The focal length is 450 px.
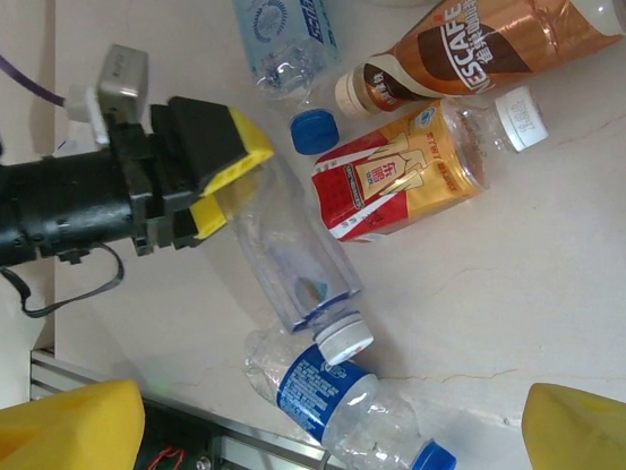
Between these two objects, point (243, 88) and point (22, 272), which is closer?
point (243, 88)

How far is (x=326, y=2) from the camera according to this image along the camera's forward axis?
13.57 inches

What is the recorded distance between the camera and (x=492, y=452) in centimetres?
26.3

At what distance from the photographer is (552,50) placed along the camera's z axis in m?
0.208

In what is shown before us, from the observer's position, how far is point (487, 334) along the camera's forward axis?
0.875ft

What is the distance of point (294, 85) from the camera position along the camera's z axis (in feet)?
0.992

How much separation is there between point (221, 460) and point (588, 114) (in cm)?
40.3

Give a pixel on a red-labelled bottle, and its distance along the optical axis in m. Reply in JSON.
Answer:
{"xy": [403, 184], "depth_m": 0.242}

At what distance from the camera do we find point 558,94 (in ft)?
0.806

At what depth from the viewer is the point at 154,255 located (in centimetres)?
47.9

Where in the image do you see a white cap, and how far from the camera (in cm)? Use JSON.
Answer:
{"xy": [344, 340], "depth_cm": 26.8}

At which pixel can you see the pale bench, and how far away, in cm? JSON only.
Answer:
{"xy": [590, 257], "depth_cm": 23.4}

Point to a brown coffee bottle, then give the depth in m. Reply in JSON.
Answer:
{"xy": [488, 36], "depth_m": 0.216}

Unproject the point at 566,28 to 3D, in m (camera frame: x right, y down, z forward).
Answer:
(0.114, -0.093, 0.197)

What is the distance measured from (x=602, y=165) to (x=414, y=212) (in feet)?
0.334

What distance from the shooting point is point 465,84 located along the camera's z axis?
0.239 m

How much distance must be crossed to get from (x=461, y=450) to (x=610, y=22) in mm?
247

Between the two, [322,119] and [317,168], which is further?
[322,119]

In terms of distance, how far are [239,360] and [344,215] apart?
20.1cm

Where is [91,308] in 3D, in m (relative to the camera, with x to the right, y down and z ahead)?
(-0.278, 0.093, 0.563)

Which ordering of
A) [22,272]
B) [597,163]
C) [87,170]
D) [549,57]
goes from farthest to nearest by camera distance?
1. [22,272]
2. [87,170]
3. [597,163]
4. [549,57]
